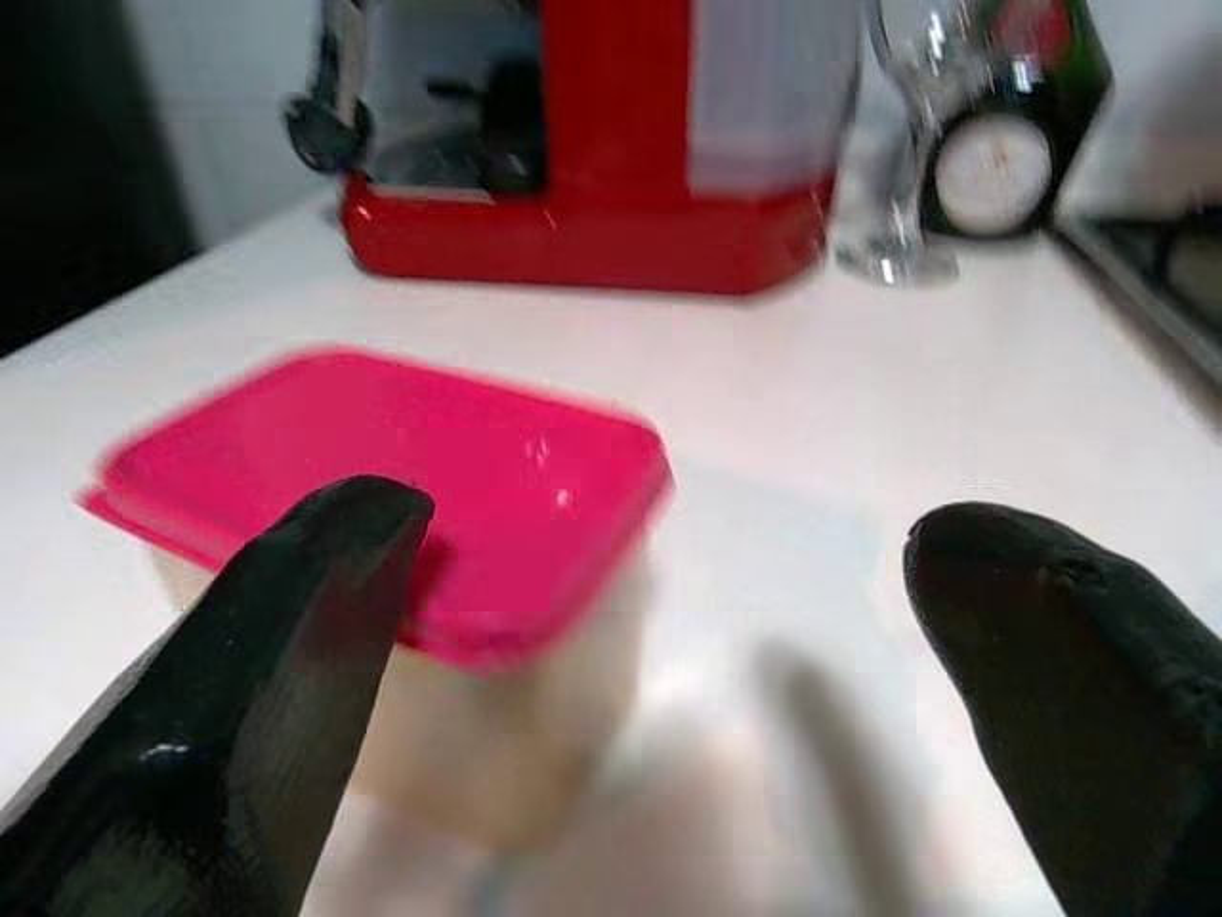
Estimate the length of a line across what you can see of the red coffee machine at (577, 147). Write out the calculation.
True size ≈ 29.0 cm
Endpoints: (294, 147), (839, 147)
Size in pixels = 839 − 294 = 545 px
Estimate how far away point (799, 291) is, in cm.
40.4
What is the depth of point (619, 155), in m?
0.36
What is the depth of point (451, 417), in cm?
15.6
